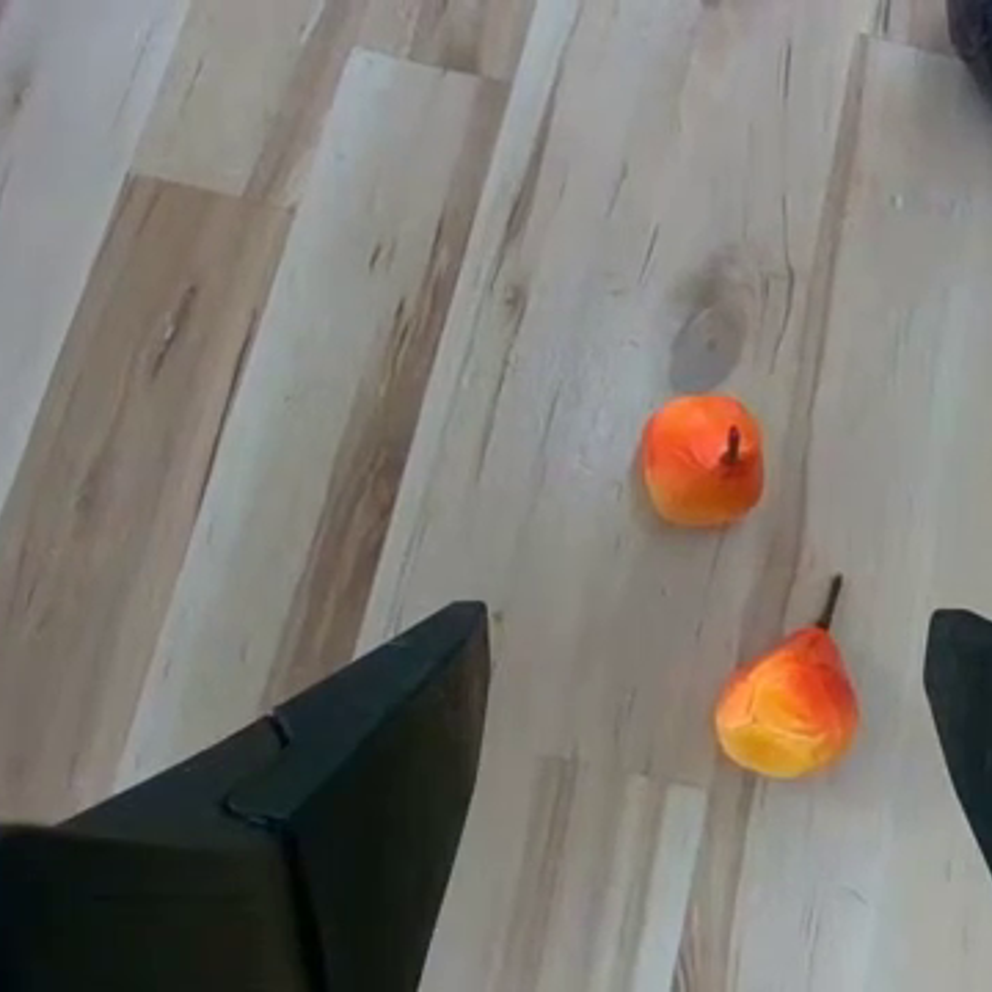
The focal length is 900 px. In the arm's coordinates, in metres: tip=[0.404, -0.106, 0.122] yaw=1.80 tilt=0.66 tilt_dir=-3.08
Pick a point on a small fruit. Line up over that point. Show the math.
Small fruit: pixel (704, 431)
Where the gripper would land: (614, 719)
Error right in the image ≈ 0.016 m
Error up in the image ≈ 0.060 m
Image right, in the arm's axes = (cos(yaw), sin(yaw)) = (cos(1.80), sin(1.80)) = (-0.227, 0.974)
Image up, in the arm's axes = (-sin(yaw), cos(yaw)) = (-0.974, -0.227)
Move = error right × image right + error up × image up = 0.016 × (-0.227, 0.974) + 0.060 × (-0.974, -0.227) = (-0.062, 0.002) m
New position = tip + move = (0.404, -0.106) + (-0.062, 0.002) = (0.342, -0.104) m
Distance to move = √((-0.062)² + 0.002²) = 0.062 m
Lined up to begin with (within 0.02 m)? 0.062 ≥ 0.02, so no
